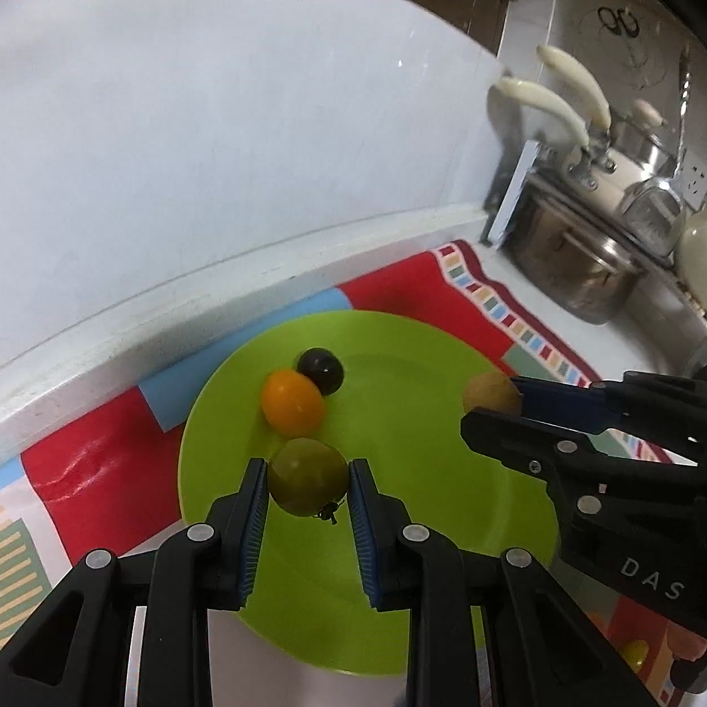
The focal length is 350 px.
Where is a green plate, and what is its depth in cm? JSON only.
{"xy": [358, 633], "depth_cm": 12.0}
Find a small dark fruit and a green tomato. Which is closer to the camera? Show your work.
Small dark fruit: pixel (321, 371), depth: about 19.2 cm
Green tomato: pixel (307, 476), depth: about 10.6 cm
Comparison: 10.6 < 19.2
Closer to the camera: green tomato
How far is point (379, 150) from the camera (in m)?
0.204
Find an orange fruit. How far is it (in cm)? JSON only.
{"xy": [292, 403], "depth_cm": 17.4}
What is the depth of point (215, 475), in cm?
15.7
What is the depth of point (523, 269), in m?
0.368
